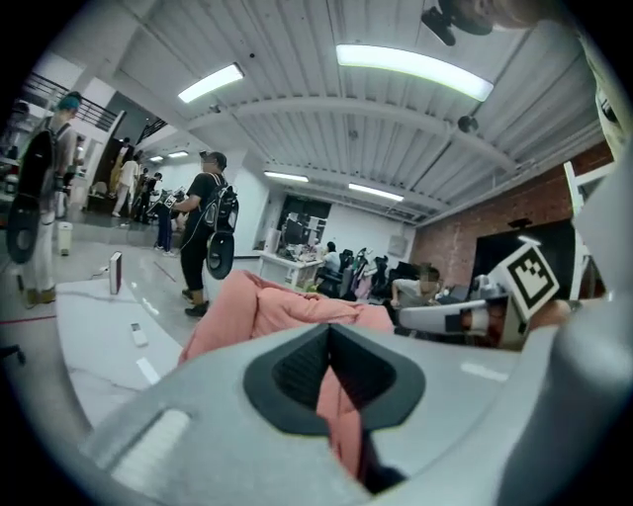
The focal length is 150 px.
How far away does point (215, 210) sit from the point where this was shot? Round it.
1.1 m
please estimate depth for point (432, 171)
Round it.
2.1 m
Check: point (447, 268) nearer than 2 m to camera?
no
